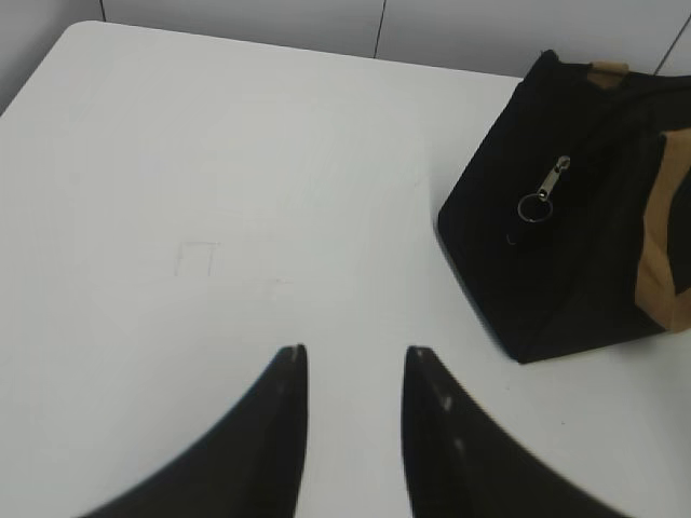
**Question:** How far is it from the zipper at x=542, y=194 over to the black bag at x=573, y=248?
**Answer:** ~42 millimetres

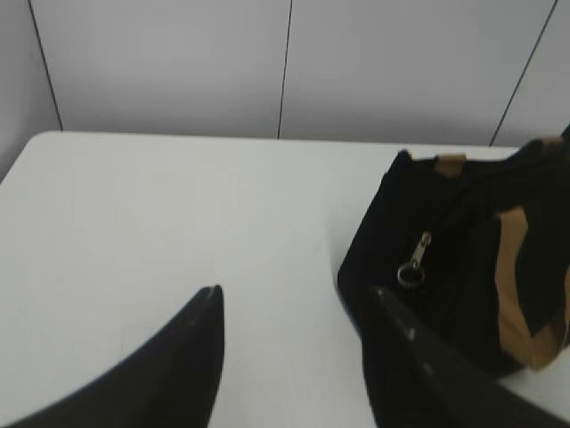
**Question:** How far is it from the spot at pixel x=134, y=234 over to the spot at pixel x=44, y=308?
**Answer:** ~124 millimetres

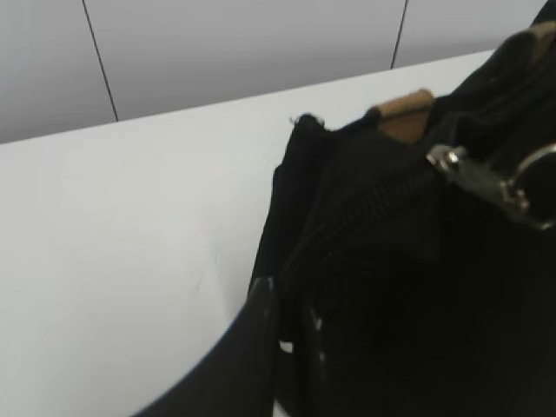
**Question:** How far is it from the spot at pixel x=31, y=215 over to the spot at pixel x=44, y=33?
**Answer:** ~185 millimetres

